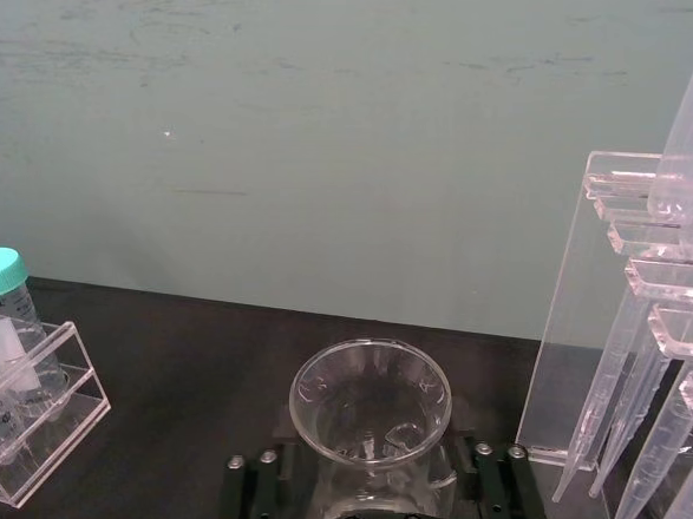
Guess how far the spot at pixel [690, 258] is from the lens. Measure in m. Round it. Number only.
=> 0.12
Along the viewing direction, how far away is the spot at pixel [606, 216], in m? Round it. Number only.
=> 0.15
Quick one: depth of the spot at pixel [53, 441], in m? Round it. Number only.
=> 0.29
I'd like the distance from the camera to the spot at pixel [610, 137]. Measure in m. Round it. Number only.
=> 0.51
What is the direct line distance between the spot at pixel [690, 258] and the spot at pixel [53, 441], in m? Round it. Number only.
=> 0.34
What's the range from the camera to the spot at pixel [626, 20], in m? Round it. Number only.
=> 0.45
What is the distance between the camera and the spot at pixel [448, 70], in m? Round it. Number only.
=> 0.52
